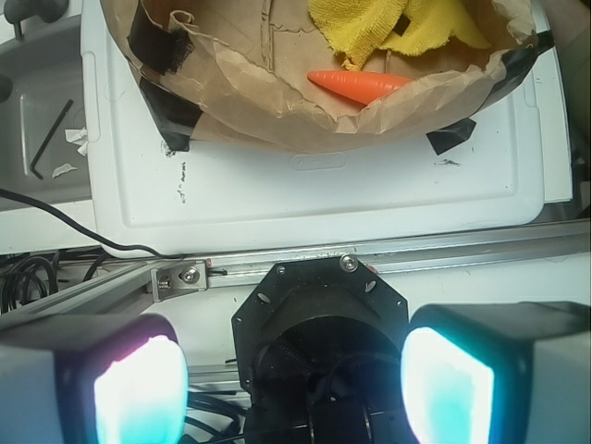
Q: Is the spot at pixel (510, 70) nearer the camera than the spot at pixel (17, 15), or is it the reverse?
A: The spot at pixel (510, 70).
Q: Tell me the distance from the viewpoint to the spot at pixel (153, 134).
A: 28.9 cm.
Q: How far from the camera would you say the spot at pixel (228, 223) is?
A: 28.4 cm.
Q: Along the viewing direction, how far away is the spot at pixel (341, 37)?
A: 26.8 cm.
Q: distance from the spot at pixel (510, 70) to the spot at pixel (309, 248)?
A: 19.3 cm.
Q: How far away does the spot at pixel (337, 26) sit from the point where this was shot?
A: 26.9 cm.
Q: Estimate the distance from the camera to the spot at pixel (309, 248).
A: 28.2 cm.
